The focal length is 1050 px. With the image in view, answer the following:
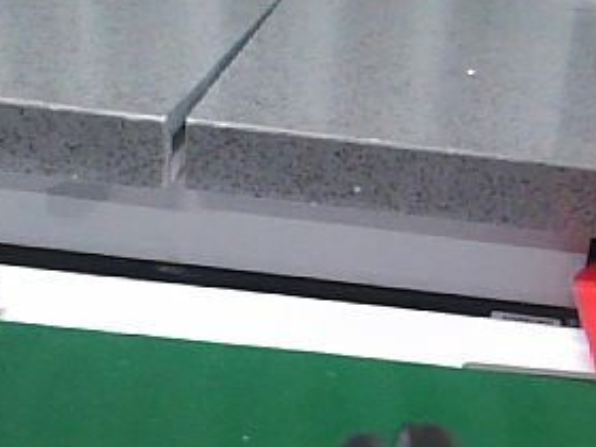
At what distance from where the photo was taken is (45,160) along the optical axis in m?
0.553

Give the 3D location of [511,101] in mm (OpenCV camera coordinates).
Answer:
(126, -72, 610)

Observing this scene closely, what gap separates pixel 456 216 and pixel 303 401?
0.207 m

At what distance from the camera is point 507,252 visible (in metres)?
0.557

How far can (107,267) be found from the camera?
0.590m

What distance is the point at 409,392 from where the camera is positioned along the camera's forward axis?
0.361 meters

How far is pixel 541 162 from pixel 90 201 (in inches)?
9.48

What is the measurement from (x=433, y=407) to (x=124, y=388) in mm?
103

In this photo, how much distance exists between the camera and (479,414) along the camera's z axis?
352mm

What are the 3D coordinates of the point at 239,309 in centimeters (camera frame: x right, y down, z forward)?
(-3.0, 4.5, 55.3)

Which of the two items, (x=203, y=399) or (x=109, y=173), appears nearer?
(x=203, y=399)

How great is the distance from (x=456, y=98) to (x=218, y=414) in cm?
31.7

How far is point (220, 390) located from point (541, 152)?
0.248 metres

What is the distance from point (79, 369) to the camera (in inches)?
14.29

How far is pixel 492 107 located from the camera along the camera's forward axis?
598mm

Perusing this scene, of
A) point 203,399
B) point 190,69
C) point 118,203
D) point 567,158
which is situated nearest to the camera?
point 203,399

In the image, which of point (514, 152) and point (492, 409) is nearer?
point (492, 409)

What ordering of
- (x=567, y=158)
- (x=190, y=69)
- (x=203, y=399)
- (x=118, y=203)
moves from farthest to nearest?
(x=190, y=69)
(x=118, y=203)
(x=567, y=158)
(x=203, y=399)

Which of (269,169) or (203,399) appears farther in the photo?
(269,169)

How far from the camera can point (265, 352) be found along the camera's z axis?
1.245ft

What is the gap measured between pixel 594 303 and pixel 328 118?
0.168 meters

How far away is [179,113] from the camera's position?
552mm

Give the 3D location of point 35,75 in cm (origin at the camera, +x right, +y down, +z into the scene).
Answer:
(-14.1, -8.0, 58.4)
